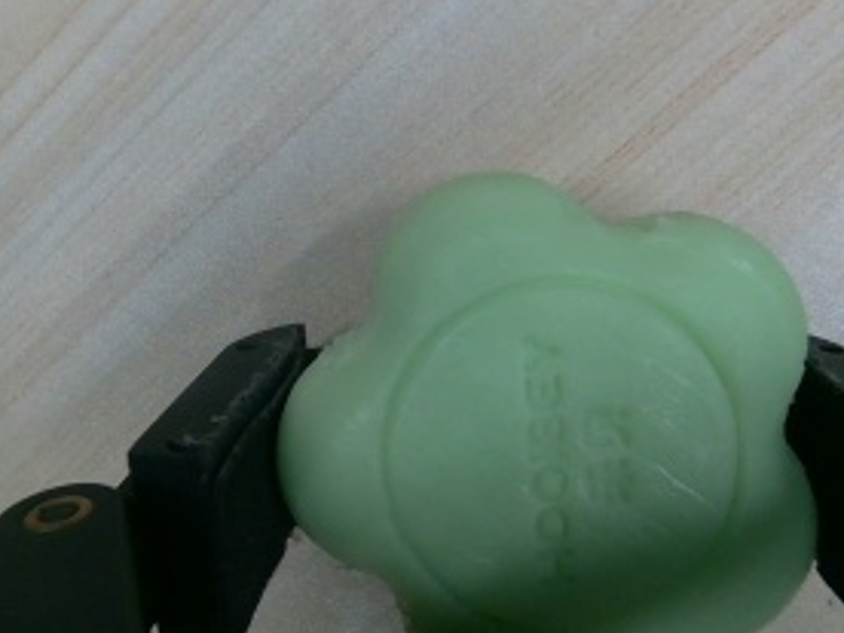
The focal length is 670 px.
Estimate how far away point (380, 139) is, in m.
0.105
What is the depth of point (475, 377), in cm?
6.2
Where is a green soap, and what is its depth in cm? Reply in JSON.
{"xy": [539, 466], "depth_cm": 6.3}
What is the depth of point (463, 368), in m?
0.062
